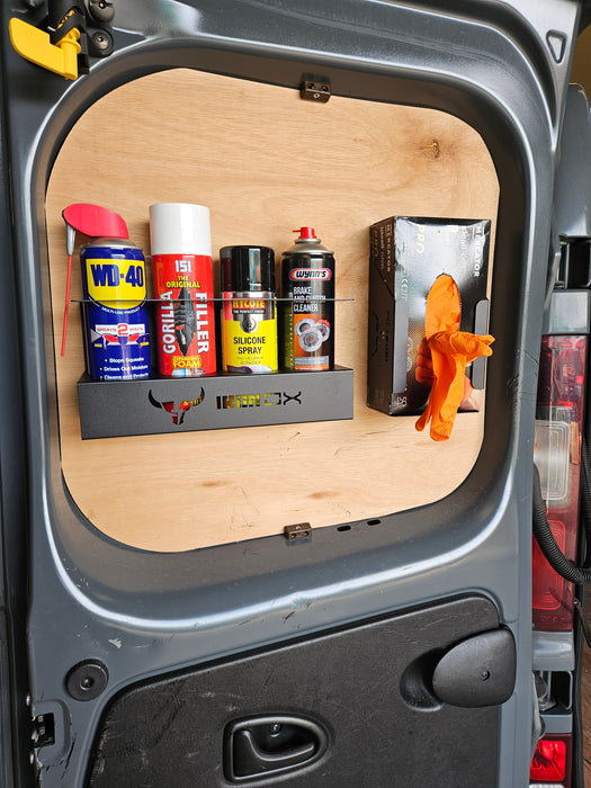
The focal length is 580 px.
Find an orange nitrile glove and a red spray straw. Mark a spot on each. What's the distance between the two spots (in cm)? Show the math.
Orange nitrile glove: pixel (447, 356), depth ~ 67.2 cm
Red spray straw: pixel (92, 229), depth ~ 56.0 cm
Offset across the image ~ 39.2 cm
Depth offset = 67.2 - 56.0 = 11.2 cm
Distance = sqrt(offset across the image**2 + depth offset**2) = sqrt(39.2**2 + 11.2**2) = 40.8 cm
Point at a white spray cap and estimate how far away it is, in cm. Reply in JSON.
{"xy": [180, 229], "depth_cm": 58.4}
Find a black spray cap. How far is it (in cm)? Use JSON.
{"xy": [248, 268], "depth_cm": 61.0}
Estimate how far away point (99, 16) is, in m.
0.514
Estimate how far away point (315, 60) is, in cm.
60.9
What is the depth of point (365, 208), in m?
0.700
